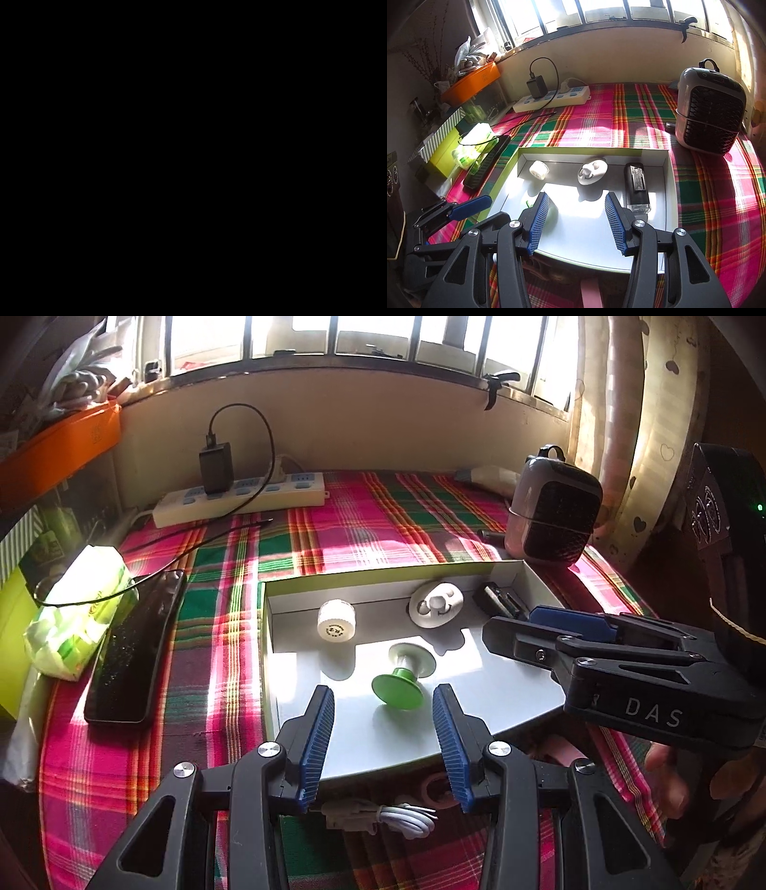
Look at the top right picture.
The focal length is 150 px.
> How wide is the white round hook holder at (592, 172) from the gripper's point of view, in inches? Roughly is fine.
1 in
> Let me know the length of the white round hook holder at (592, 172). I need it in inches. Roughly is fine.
2 in
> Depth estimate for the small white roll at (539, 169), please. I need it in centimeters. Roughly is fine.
21 cm
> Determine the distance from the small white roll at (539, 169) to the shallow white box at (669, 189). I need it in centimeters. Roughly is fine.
18 cm
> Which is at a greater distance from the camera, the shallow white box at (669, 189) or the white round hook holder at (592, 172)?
the white round hook holder
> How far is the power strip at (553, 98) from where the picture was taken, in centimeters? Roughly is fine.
38 cm
